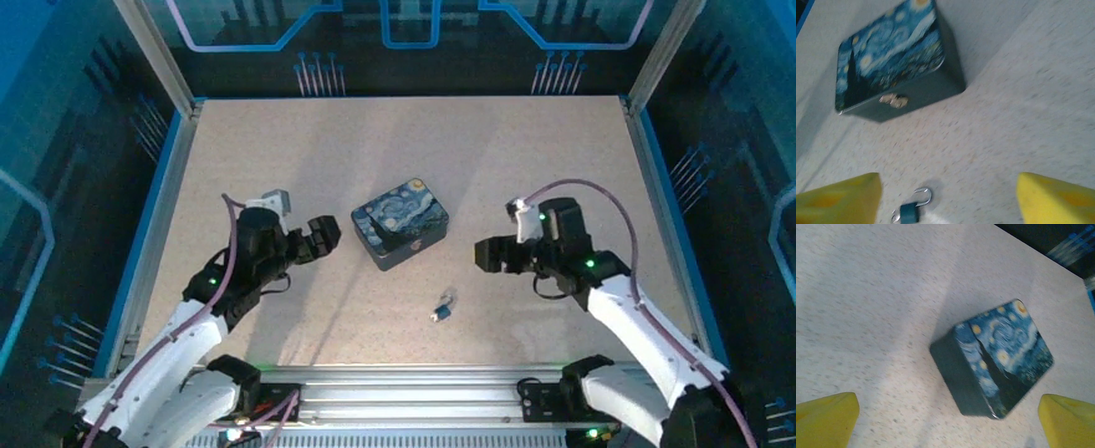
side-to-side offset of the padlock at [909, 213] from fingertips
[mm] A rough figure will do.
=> 48 mm left, more or less.
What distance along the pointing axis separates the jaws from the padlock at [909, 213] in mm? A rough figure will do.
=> 81 mm along the approach axis.
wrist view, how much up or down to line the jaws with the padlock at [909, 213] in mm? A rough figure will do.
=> Estimate: 141 mm down.
